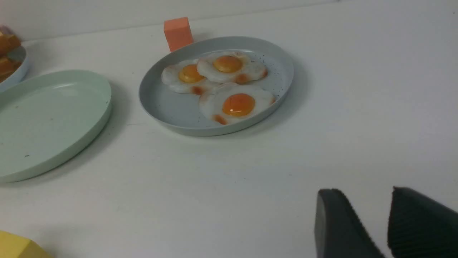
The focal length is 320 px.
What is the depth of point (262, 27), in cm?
50.8
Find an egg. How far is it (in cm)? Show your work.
Location: (238, 104)
Opposite edges: (202, 113), (264, 89)
Size in pixels = √((264 - 202)² + (113 - 89)²) = 66 px
Real size ≈ 7.8 cm
Depth = focal length · real size / size in pixels = 320 · 7.8 / 66 = 37.8 cm
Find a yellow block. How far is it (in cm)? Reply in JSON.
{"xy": [17, 247], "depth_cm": 23.6}
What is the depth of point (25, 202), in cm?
31.5
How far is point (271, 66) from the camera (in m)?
0.42
